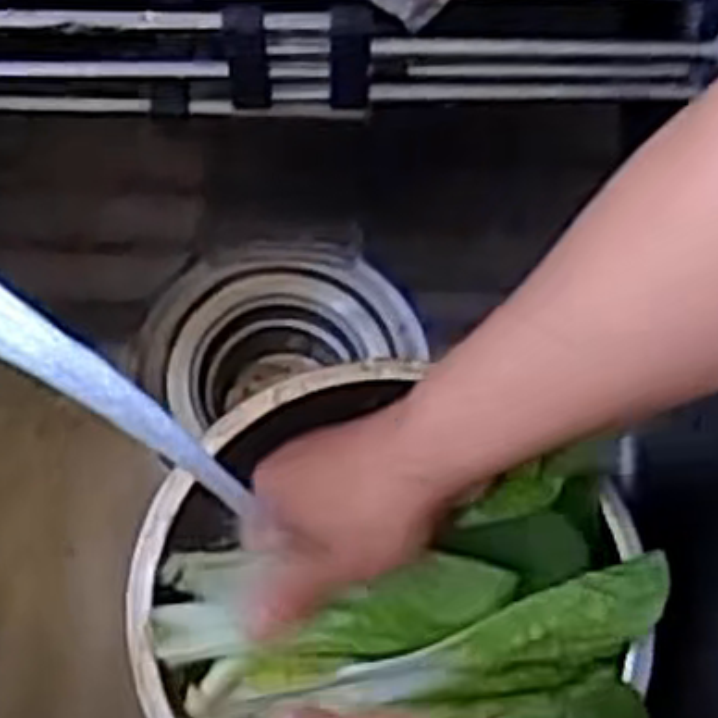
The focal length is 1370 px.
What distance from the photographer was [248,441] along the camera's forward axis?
0.580 m

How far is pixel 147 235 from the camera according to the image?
2.653 feet

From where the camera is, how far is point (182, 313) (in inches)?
26.77

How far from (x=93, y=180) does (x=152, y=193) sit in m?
0.035

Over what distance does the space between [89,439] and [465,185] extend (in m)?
0.293

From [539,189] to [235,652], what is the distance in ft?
1.267

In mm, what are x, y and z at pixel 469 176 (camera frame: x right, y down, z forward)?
(65, -108, 829)

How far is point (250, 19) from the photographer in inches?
19.39

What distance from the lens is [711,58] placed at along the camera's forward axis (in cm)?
51.7

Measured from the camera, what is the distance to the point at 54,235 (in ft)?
2.621

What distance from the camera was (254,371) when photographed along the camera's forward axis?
2.333ft

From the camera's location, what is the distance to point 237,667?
1.814ft

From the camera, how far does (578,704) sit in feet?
1.823

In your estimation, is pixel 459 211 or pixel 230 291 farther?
pixel 459 211

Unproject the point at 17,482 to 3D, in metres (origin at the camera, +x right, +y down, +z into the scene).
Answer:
(-0.162, 0.058, 0.644)

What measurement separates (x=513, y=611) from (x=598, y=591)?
0.035m

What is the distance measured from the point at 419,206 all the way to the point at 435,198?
0.011 meters

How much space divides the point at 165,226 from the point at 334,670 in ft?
1.136

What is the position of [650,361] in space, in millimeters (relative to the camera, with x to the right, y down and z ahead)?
(88, 1, 421)
